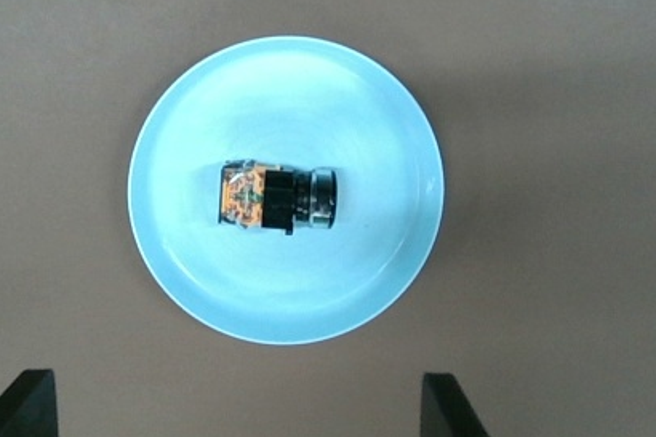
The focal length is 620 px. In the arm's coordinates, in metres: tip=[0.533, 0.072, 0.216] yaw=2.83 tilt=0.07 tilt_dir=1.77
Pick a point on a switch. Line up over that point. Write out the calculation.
Switch: at (276, 197)
Going straight down, the gripper lands at: (247, 230)
Gap right in the image ≈ 0.017 m
Gap up in the image ≈ 0.019 m
Image right, in the arm's axes = (cos(yaw), sin(yaw)) = (cos(2.83), sin(2.83)) = (-0.952, 0.307)
Image up, in the arm's axes = (-sin(yaw), cos(yaw)) = (-0.307, -0.952)
Move = gap right × image right + gap up × image up = 0.017 × (-0.952, 0.307) + 0.019 × (-0.307, -0.952) = (-0.022, -0.013) m
New position = tip + move = (0.533, 0.072) + (-0.022, -0.013) = (0.511, 0.059) m
Length of the move = √((-0.022)² + (-0.013)²) = 0.026 m
Lined up already (within 0.02 m)? 0.026 ≥ 0.02, so no
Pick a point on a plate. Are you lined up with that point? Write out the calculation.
Plate: at (376, 111)
Going straight down, the gripper lands at: (247, 230)
Gap right in the image ≈ 0.079 m
Gap up in the image ≈ 0.065 m
Image right, in the arm's axes = (cos(yaw), sin(yaw)) = (cos(2.83), sin(2.83)) = (-0.952, 0.307)
Image up, in the arm's axes = (-sin(yaw), cos(yaw)) = (-0.307, -0.952)
Move = gap right × image right + gap up × image up = 0.079 × (-0.952, 0.307) + 0.065 × (-0.307, -0.952) = (-0.095, -0.038) m
New position = tip + move = (0.533, 0.072) + (-0.095, -0.038) = (0.438, 0.034) m
Length of the move = √((-0.095)² + (-0.038)²) = 0.102 m
Lined up (within 0.02 m)? 0.102 ≥ 0.02, so no
